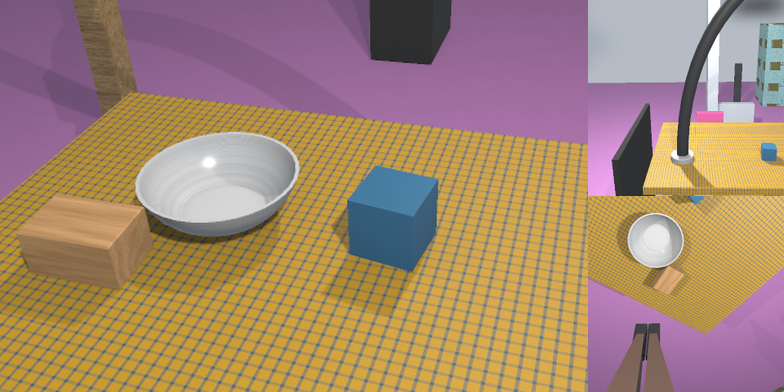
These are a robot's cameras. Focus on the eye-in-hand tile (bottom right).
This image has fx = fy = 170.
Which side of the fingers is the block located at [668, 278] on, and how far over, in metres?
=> right: 0.03 m
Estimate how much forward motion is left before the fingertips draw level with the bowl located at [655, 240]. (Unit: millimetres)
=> approx. 305 mm
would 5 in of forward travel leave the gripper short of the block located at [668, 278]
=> yep
